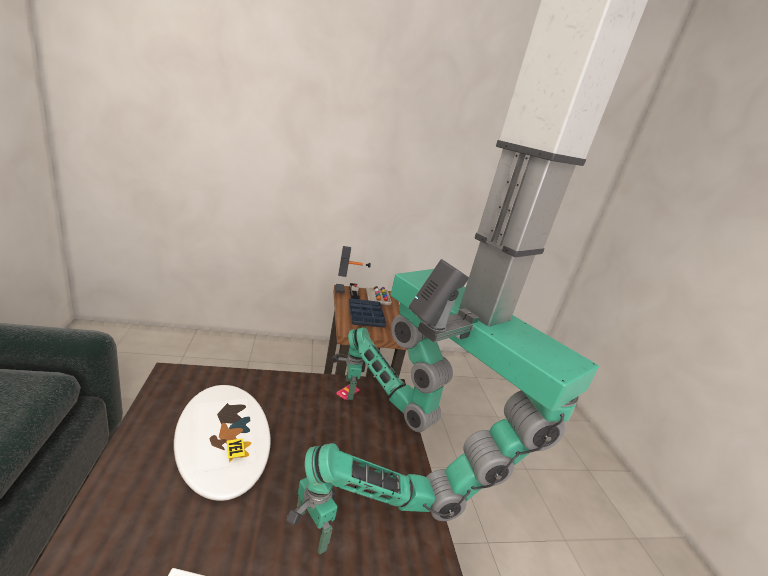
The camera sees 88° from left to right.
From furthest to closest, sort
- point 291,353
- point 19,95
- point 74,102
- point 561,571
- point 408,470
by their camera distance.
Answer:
point 291,353 > point 74,102 > point 19,95 > point 561,571 > point 408,470

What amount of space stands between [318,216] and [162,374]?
1618 mm

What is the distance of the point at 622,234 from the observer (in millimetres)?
2967

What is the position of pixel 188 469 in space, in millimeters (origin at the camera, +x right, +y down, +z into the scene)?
(-587, 545, 1195)

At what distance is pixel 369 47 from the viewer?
2.46 meters

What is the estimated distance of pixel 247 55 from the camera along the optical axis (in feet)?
7.82

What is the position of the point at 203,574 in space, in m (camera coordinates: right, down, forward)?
(-0.442, 0.702, 0.975)

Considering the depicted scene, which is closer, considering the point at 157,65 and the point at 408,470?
the point at 408,470

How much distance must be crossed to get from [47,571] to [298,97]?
2.47 metres

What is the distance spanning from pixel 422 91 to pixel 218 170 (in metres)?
1.44

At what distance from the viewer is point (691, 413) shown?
2.32 m

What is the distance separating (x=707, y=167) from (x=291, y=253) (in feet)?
8.97

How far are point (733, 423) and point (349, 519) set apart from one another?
2149mm

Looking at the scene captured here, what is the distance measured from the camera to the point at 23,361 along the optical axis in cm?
180.9

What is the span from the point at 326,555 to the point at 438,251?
2371 millimetres

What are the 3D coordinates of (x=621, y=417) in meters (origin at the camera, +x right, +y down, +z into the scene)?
(1.663, 0.907, 2.788)

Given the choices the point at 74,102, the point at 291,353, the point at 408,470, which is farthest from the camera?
the point at 291,353

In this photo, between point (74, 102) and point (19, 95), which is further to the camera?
point (74, 102)

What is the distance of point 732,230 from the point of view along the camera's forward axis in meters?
2.21

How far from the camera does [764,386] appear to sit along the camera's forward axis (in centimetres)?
198.0

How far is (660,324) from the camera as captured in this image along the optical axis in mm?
2577

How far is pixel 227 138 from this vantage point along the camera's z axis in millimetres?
2566

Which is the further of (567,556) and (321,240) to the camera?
(321,240)
